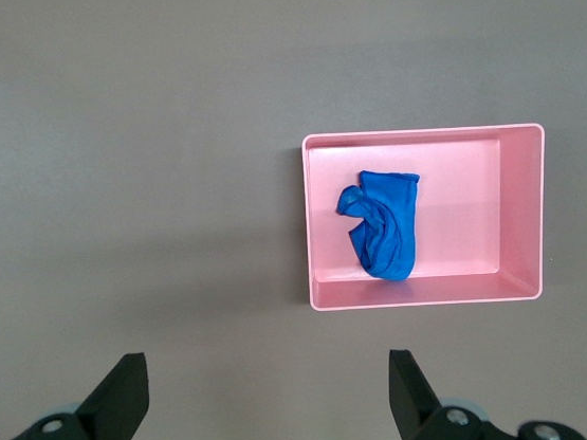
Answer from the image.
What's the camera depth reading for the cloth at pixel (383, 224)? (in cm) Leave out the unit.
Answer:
62.0
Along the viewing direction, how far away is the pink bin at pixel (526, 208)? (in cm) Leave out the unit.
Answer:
58.2
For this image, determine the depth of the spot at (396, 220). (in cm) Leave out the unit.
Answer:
61.4
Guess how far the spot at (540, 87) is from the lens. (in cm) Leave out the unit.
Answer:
61.4
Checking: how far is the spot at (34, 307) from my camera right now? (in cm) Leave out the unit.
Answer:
68.1
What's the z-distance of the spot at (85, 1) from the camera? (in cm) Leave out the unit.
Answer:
61.1
